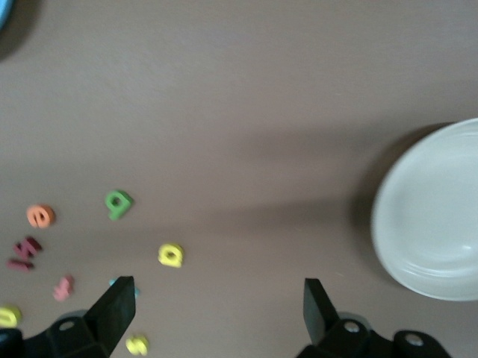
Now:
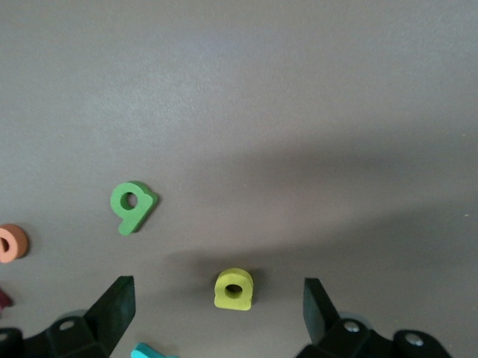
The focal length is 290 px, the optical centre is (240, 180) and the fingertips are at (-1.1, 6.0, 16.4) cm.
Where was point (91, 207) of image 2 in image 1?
[93, 201]
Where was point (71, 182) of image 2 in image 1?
[82, 185]
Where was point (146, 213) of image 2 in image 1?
[125, 209]
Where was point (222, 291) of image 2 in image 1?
[164, 255]
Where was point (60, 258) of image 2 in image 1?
[73, 228]
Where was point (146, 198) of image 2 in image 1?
[126, 202]
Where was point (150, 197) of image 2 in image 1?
[128, 201]
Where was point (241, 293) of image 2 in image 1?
[175, 257]
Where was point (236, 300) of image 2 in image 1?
[172, 261]
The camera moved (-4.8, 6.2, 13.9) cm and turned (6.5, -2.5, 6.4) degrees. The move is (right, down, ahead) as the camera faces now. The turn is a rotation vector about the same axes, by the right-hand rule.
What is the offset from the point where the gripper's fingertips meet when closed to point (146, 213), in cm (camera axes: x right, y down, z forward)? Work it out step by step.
In image 1: (125, 209)
Lens distortion: small
With the camera's turn undone = (125, 209) rotated by (-6.5, 2.5, -6.4) degrees = (143, 254)
Shift in y = 254 − 213 = 41 px
Pixels from centre = 254 − 180 = 74 px
Depth = (focal length × move down − pixels from centre × move ahead) ÷ shift = (290 × 6.2 − 74 × 13.9) ÷ 41 = (1798 − 1028.6) ÷ 41 = 769.4 ÷ 41 = 18.8 cm
Right of the camera = (x − centre x) × depth ÷ focal length = (146 − 240) × 18.8 ÷ 290 = -6.1 cm
Down from the camera = (y − centre y) × depth ÷ focal length = (213 − 180) × 18.8 ÷ 290 = 2.1 cm
Offset = (right, down, depth) − fingertips = (-6.1, 2.1, 18.8) − (-1.1, 6.0, 16.4) = (-5.0, -3.9, 2.4) cm
Between the fingers? no
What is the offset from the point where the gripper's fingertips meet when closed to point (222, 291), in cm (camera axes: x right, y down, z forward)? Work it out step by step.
In image 1: (164, 255)
Lens distortion: small
With the camera's turn undone = (164, 255) rotated by (-6.5, 2.5, -6.4) degrees = (186, 298)
Shift in x = 186 − 222 = -36 px
Pixels from centre = 186 − 240 = -54 px
Depth = (focal length × move right − pixels from centre × move ahead) ÷ shift = (290 × (-4.8) − (-54) × 13.9) ÷ (-36) = (-1392 − (-750.6)) ÷ (-36) = -641.4 ÷ (-36) = 17.8 cm
Right of the camera = (x − centre x) × depth ÷ focal length = (222 − 240) × 17.8 ÷ 290 = -1.1 cm
Down from the camera = (y − centre y) × depth ÷ focal length = (291 − 180) × 17.8 ÷ 290 = 6.8 cm
Offset = (right, down, depth) − fingertips = (-1.1, 6.8, 17.8) − (-1.1, 6.0, 16.4) = (0.0, 0.8, 1.4) cm
Between the fingers? maybe
